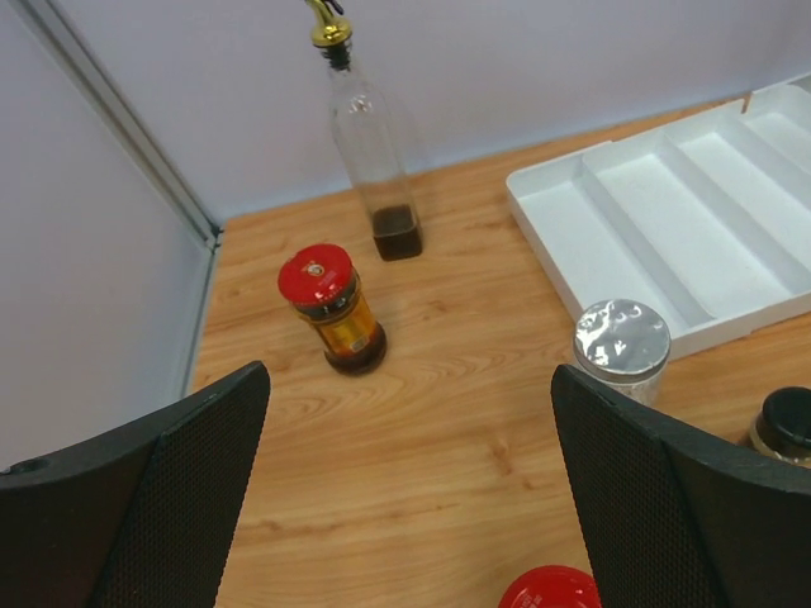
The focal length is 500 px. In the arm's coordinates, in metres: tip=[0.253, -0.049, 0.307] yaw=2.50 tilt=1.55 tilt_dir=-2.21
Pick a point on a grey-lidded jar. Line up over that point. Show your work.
Grey-lidded jar: at (621, 335)
Where the gripper would land: (502, 577)
Gap right in the picture: about 0.099 m
Gap up in the picture: about 0.103 m
Picture right, in the arm's axes = (cos(yaw), sin(yaw)) = (cos(2.50), sin(2.50)) = (-0.801, 0.598)
Picture up, in the arm's axes = (-sin(yaw), cos(yaw)) = (-0.598, -0.801)
Move = gap right * picture right + gap up * picture up = 0.099 * (-0.801, 0.598) + 0.103 * (-0.598, -0.801) = (-0.141, -0.023) m
Goal = tip + move = (0.253, -0.049) + (-0.141, -0.023) = (0.112, -0.072) m
Distance to move = sqrt((-0.141)^2 + (-0.023)^2) = 0.143 m
Lined up before moving (within 0.02 m)? 0.143 >= 0.02, so no
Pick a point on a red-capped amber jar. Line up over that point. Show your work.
Red-capped amber jar: at (319, 281)
Where the gripper would land: (502, 577)
Gap right in the picture: about -0.117 m
Gap up in the picture: about 0.200 m
Picture right, in the arm's axes = (cos(yaw), sin(yaw)) = (cos(2.50), sin(2.50)) = (-0.801, 0.598)
Picture up, in the arm's axes = (-sin(yaw), cos(yaw)) = (-0.598, -0.801)
Move = gap right * picture right + gap up * picture up = -0.117 * (-0.801, 0.598) + 0.200 * (-0.598, -0.801) = (-0.026, -0.230) m
Goal = tip + move = (0.253, -0.049) + (-0.026, -0.230) = (0.227, -0.279) m
Distance to move = sqrt((-0.026)^2 + (-0.230)^2) = 0.231 m
Lined up before moving (within 0.02 m)? 0.231 >= 0.02, so no
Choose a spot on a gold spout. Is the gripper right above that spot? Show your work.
Gold spout: at (333, 31)
Where the gripper would land: (502, 577)
Gap right in the picture: about -0.074 m
Gap up in the picture: about 0.352 m
Picture right, in the arm's axes = (cos(yaw), sin(yaw)) = (cos(2.50), sin(2.50)) = (-0.801, 0.598)
Picture up, in the arm's axes = (-sin(yaw), cos(yaw)) = (-0.598, -0.801)
Move = gap right * picture right + gap up * picture up = -0.074 * (-0.801, 0.598) + 0.352 * (-0.598, -0.801) = (-0.151, -0.326) m
Goal = tip + move = (0.253, -0.049) + (-0.151, -0.326) = (0.102, -0.375) m
Distance to move = sqrt((-0.151)^2 + (-0.326)^2) = 0.359 m
Lined up (within 0.02 m)? 0.359 >= 0.02, so no
